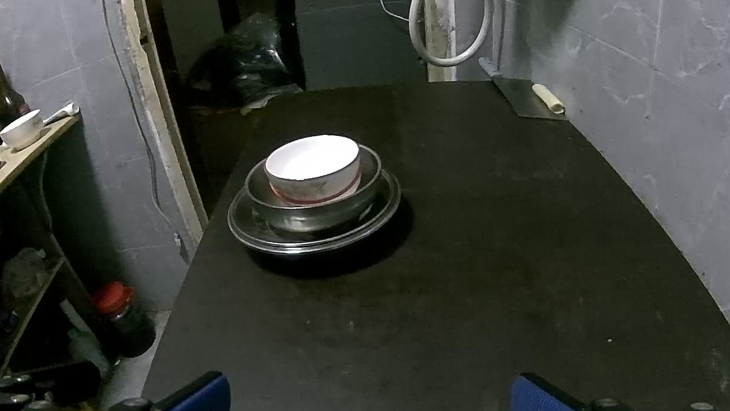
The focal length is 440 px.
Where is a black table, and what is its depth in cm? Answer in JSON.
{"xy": [454, 321], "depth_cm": 32.9}
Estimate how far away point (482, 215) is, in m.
0.429
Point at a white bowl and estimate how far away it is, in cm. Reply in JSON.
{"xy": [315, 170], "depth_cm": 37.2}
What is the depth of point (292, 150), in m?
0.409
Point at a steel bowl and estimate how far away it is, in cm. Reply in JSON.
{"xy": [300, 208], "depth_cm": 36.0}
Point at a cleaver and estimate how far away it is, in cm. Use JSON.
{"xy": [533, 97], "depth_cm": 65.9}
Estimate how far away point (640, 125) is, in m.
0.415
